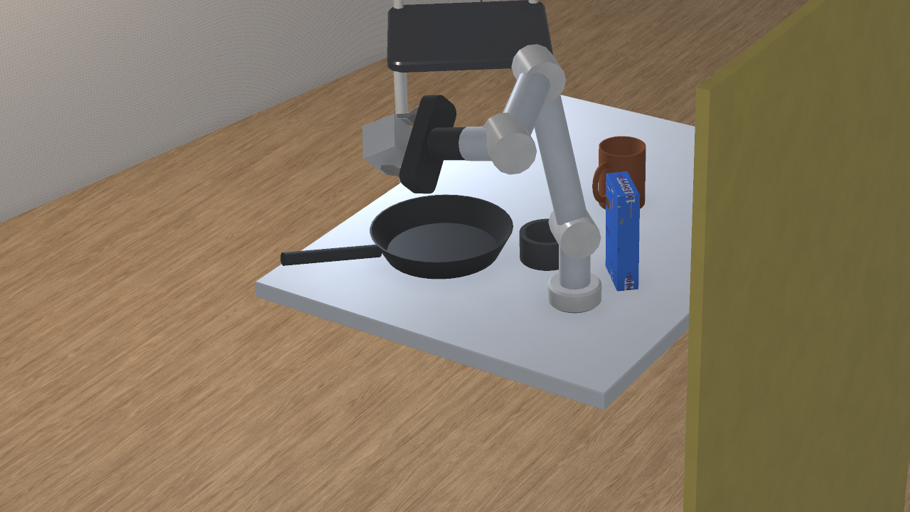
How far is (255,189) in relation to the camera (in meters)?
5.487

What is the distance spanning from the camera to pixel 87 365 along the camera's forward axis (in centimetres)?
468.5

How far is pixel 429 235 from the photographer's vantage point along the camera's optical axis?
3.289 metres

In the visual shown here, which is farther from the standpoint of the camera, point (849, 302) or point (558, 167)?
point (849, 302)

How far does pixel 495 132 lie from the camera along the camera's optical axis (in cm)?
273.6

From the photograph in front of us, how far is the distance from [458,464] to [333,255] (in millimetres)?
1243

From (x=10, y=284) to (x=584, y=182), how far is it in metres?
2.126

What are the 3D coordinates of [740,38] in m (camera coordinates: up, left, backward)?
(0.715, -0.936, -6.341)

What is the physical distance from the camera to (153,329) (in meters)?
4.825

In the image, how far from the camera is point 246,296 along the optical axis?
195.16 inches

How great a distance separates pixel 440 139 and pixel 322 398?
1814 mm

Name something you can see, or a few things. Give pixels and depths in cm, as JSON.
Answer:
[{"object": "pan", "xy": [428, 237], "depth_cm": 328.2}, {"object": "cube", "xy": [385, 141], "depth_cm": 285.7}]

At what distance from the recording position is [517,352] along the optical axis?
2.958m

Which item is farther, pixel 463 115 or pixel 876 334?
pixel 463 115

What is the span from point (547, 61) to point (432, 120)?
0.190 m

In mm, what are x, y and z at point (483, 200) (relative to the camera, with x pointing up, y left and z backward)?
(94, -48, -3307)

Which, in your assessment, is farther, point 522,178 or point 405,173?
point 522,178

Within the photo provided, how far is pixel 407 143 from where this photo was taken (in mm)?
2882
